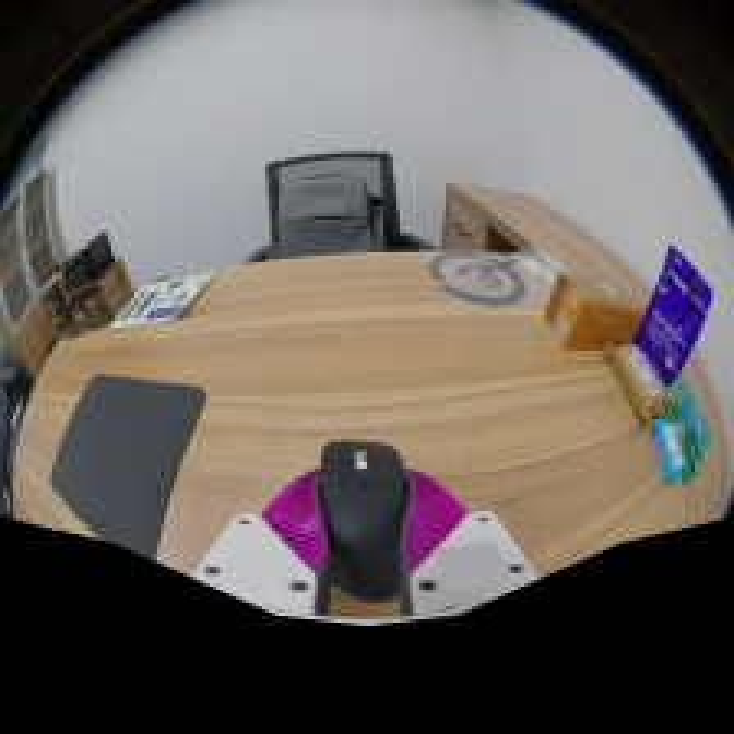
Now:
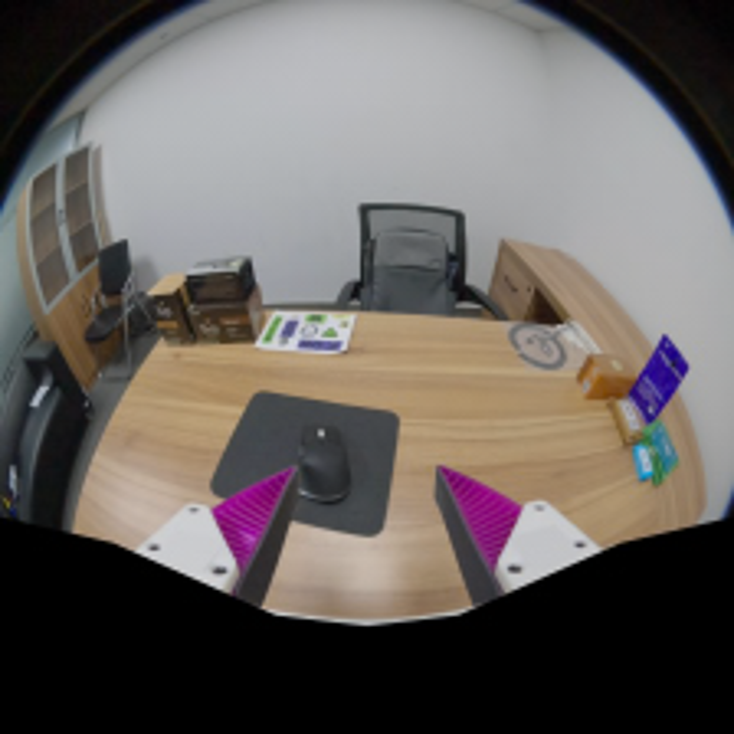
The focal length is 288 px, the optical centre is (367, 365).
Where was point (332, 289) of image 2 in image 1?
hidden
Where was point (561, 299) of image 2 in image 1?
[521, 232]
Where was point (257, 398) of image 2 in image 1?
[92, 382]
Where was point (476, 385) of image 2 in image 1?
[350, 335]
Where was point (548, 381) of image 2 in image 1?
[493, 323]
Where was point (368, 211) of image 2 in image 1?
[277, 169]
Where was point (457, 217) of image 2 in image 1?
[382, 159]
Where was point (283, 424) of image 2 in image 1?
[98, 410]
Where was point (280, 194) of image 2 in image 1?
[209, 177]
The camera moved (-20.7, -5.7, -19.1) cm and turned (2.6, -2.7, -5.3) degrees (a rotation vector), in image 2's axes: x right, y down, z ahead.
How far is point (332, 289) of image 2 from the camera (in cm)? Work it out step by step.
Match in image 1: hidden, so can't triangulate
Depth ≈ 184.7 cm
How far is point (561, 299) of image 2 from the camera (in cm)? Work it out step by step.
Match in image 1: (521, 232)
Lens distortion: too large to triangulate
Depth ≈ 78.7 cm
